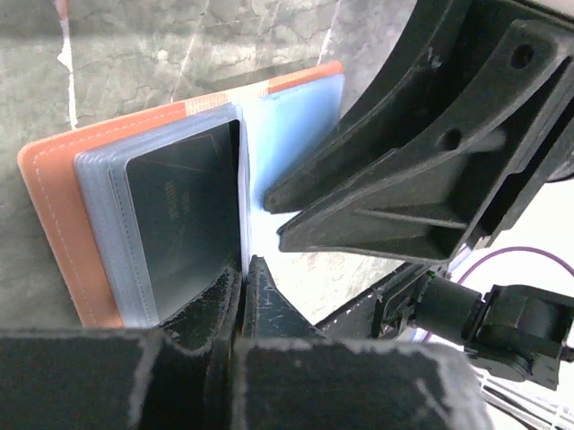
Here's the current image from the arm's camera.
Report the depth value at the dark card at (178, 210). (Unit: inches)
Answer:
About 5.5 inches.
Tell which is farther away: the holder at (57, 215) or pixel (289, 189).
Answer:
Pixel (289, 189).
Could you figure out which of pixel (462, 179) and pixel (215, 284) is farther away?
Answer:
Pixel (462, 179).
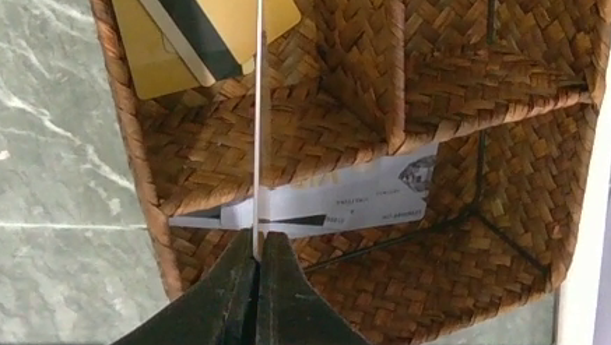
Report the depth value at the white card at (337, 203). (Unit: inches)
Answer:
About 12.8 inches.
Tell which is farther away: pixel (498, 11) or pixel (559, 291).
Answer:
Pixel (559, 291).
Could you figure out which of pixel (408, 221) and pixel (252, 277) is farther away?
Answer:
Pixel (408, 221).
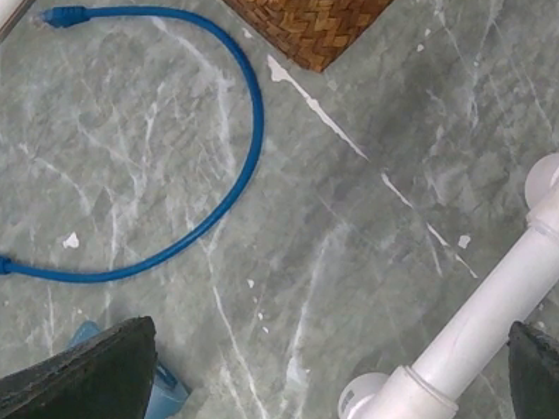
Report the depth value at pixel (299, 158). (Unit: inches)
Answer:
About 14.9 inches.
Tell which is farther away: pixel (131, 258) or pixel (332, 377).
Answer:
Pixel (131, 258).
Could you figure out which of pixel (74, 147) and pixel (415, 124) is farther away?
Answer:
Pixel (74, 147).
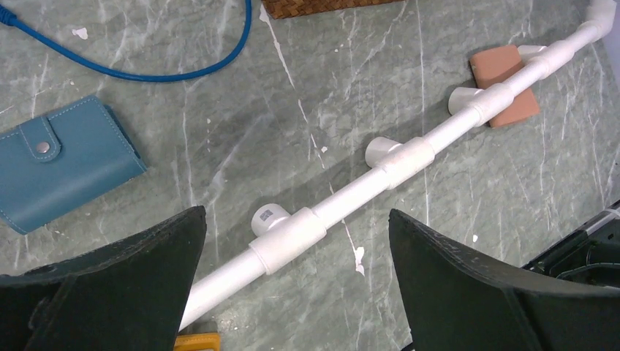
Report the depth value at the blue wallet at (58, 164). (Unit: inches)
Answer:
About 9.8 inches.
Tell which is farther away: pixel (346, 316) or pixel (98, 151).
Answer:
Pixel (346, 316).
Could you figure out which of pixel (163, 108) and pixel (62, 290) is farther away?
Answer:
Pixel (163, 108).
